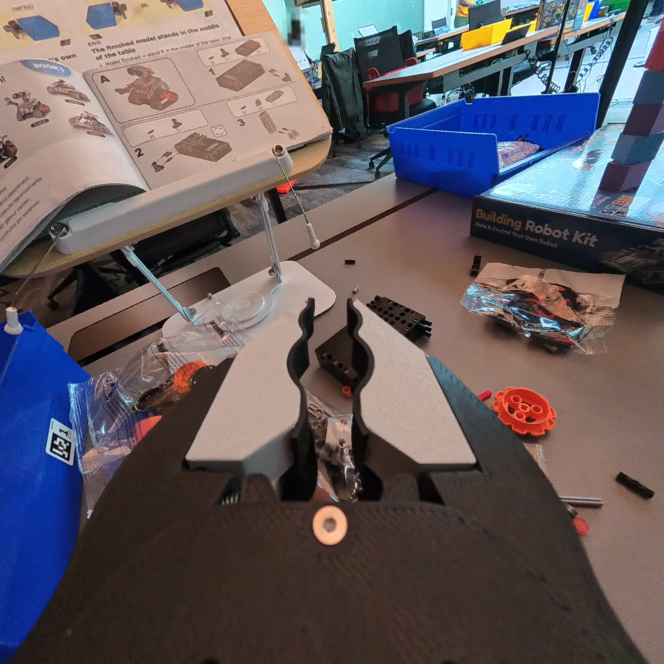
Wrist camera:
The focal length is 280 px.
Let me know how far beyond the black pin-hole block at (398, 318) the white stand at (298, 287) sits along the viewing direction. 0.115 m.
In this picture, how far from the camera is the instruction booklet at (144, 108)? 0.248 m.
which is deeper pixel (649, 380) or pixel (218, 38) Pixel (218, 38).
distance the kit box at (560, 222) and the blue bag at (32, 431) 0.546 m.
dist the instruction booklet at (144, 108) to the white stand at (298, 287)? 0.240 m.
How far back from the lens is the blue bag at (32, 431)? 0.230 m.
